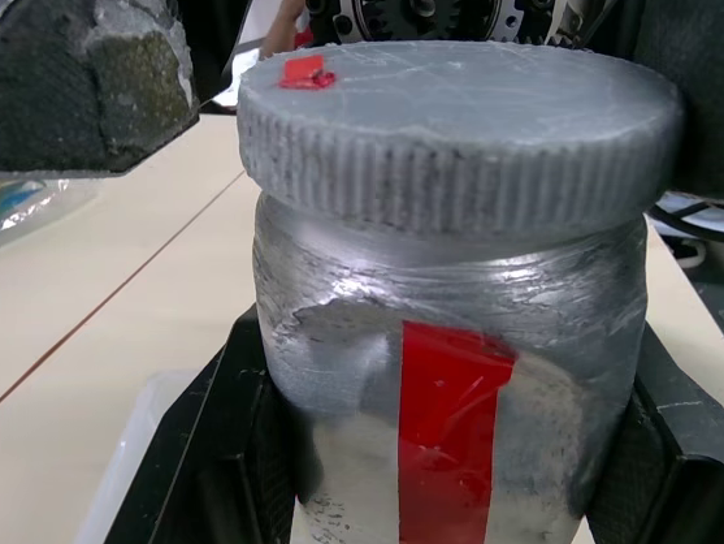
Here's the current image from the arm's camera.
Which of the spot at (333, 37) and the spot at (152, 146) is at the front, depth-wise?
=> The spot at (152, 146) is the nearer one.
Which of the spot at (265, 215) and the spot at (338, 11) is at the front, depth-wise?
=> The spot at (265, 215) is the nearer one.
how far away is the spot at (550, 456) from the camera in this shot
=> Roughly 6.0 cm.
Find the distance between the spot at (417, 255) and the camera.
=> 5.2 cm or so.
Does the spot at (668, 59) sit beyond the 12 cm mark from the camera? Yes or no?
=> no
